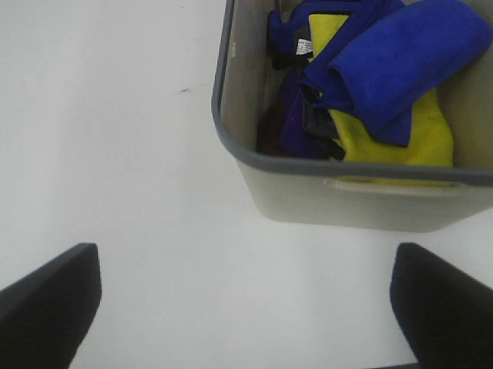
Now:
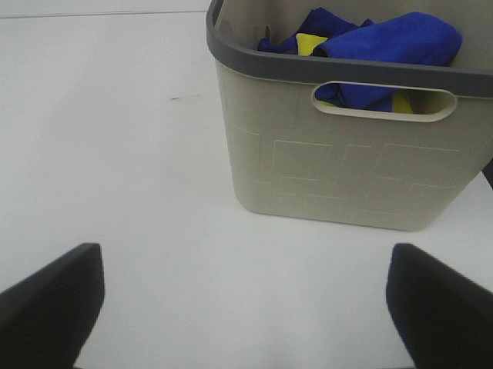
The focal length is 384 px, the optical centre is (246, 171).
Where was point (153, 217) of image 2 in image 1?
[180, 228]
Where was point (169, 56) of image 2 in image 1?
[173, 32]
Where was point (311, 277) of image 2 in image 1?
[329, 284]
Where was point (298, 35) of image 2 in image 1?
[311, 15]
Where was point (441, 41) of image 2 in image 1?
[470, 40]
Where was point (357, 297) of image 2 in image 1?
[370, 302]
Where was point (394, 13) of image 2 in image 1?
out of view
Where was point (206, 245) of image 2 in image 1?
[232, 255]
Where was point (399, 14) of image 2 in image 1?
out of view
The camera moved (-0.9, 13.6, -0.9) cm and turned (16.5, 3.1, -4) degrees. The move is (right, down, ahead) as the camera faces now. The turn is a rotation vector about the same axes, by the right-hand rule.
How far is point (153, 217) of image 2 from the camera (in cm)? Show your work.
In image 1: (180, 228)
Lens distortion: small
Without the rotation = (180, 228) rotated by (-16.5, -3.1, 4) degrees = (143, 345)
Parallax in y = 345 - 217 = 128 px
Pixels from centre = 345 - 171 = 174 px
Depth = (focal length * move down - pixels from centre * move ahead) / parallax = (384 * 13.6 - 174 * (-0.9)) / 128 = (5222.4 - (-156.6)) / 128 = 5379 / 128 = 42.0 cm
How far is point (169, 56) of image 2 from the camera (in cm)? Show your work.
In image 1: (173, 32)
Lens distortion: small
Without the rotation = (173, 32) rotated by (-16.5, -3.1, 4) degrees = (162, 142)
Parallax in y = 142 - 56 = 86 px
Pixels from centre = 142 - 171 = -29 px
Depth = (focal length * move down - pixels from centre * move ahead) / parallax = (384 * 13.6 - (-29) * (-0.9)) / 86 = (5222.4 - 26.1) / 86 = 5196.3 / 86 = 60.4 cm
